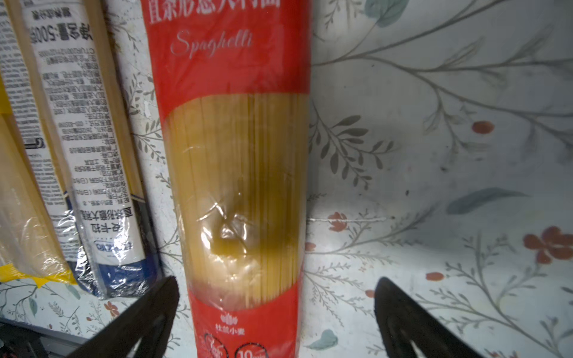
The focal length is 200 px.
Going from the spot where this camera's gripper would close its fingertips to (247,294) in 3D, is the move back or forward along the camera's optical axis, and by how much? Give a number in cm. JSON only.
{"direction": "forward", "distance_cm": 2.0}

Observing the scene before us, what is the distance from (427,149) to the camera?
10.1cm

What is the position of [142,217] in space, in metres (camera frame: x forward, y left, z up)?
(0.155, 0.104, -0.030)

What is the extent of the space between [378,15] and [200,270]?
6.09 inches

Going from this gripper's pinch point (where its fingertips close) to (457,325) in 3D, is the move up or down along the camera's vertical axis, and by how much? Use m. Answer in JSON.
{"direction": "down", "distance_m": 0.032}

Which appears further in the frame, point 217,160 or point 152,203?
point 152,203

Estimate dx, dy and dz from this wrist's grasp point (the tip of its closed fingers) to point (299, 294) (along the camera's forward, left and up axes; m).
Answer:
(0.026, -0.013, -0.017)

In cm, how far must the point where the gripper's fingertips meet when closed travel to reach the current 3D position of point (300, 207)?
3.9

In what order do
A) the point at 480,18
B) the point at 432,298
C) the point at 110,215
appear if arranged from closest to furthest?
1. the point at 480,18
2. the point at 432,298
3. the point at 110,215

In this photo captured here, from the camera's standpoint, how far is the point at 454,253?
4.31 inches

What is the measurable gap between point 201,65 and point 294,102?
44 millimetres

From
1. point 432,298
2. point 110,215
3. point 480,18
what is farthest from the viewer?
point 110,215

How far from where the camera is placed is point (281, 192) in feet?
0.33

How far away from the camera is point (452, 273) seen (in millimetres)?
112

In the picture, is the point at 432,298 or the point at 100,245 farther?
the point at 100,245

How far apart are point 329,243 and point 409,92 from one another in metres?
0.09

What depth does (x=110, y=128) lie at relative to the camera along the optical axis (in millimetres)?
132

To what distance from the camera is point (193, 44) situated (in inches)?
3.49

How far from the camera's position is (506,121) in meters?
0.09

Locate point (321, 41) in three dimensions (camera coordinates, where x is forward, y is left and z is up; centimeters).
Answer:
(10.2, -2.2, 6.4)

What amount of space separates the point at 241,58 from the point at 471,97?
10.5cm

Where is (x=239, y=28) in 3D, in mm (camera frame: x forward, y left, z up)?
(84, 16, 57)

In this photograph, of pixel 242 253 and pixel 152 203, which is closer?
pixel 242 253

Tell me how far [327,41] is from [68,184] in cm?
19.1

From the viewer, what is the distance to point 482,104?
0.09 metres

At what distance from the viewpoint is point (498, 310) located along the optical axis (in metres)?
0.11

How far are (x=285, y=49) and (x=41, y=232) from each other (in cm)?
24.7
